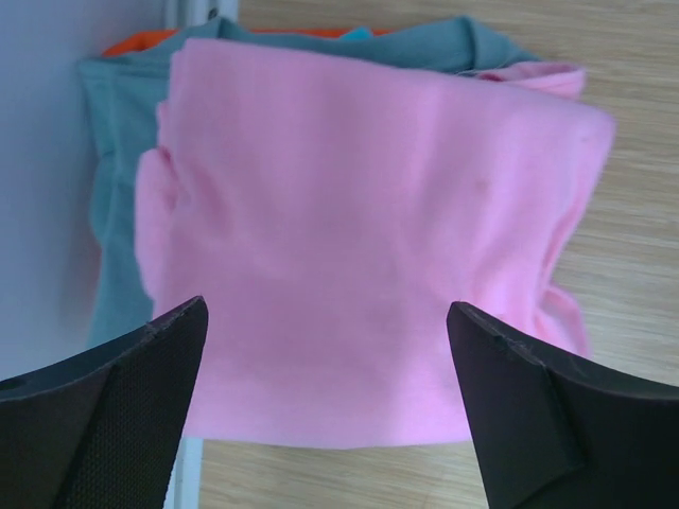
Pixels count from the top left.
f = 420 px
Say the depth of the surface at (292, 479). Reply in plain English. That's 12.9 in.
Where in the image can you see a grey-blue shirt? (111, 191)
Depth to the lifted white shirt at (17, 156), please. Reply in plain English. This photo doesn't show any lifted white shirt.
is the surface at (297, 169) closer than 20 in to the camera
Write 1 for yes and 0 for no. 1
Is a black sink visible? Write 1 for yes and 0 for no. 0
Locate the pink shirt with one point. (361, 244)
